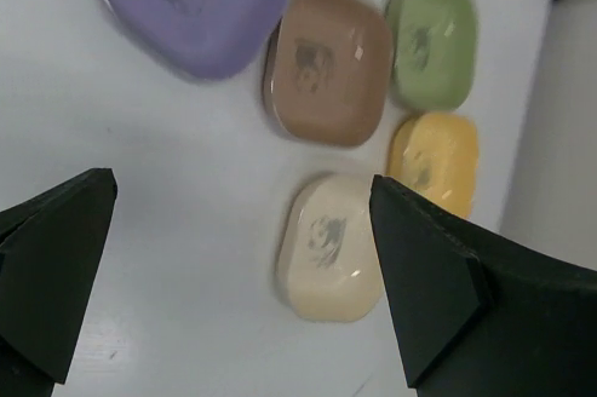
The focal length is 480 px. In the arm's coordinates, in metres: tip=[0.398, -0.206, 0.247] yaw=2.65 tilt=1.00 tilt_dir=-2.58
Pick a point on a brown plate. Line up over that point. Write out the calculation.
Brown plate: pixel (328, 67)
Where the gripper would land: (50, 137)
Offset right in the picture ≈ 0.262 m
Offset up in the picture ≈ 0.061 m
Picture right, in the arm's axes = (cos(yaw), sin(yaw)) = (cos(2.65), sin(2.65)) = (-0.882, 0.472)
Picture up, in the arm's axes = (-sin(yaw), cos(yaw)) = (-0.472, -0.882)
Move = offset right × picture right + offset up × picture up = 0.262 × (-0.882, 0.472) + 0.061 × (-0.472, -0.882) = (-0.260, 0.070) m
Goal = tip + move = (0.398, -0.206) + (-0.260, 0.070) = (0.138, -0.136) m
Length of the move = √((-0.260)² + 0.070²) = 0.269 m
Already lined up (within 0.02 m)? 0.269 ≥ 0.02, so no
